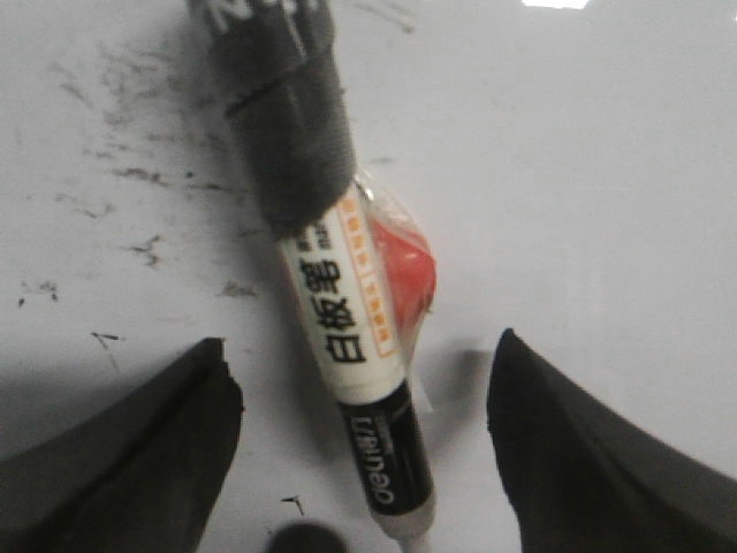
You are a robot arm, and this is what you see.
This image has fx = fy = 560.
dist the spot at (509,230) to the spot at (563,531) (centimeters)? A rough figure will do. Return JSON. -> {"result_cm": 6}
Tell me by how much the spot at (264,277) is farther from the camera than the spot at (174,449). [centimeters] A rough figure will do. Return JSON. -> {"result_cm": 3}
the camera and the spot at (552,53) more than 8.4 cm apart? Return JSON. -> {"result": true}
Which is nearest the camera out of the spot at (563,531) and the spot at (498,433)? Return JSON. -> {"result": "spot at (563,531)"}
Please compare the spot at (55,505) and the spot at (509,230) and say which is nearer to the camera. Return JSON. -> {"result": "spot at (55,505)"}
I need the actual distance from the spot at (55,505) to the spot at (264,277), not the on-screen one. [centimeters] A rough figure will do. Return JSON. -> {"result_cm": 6}
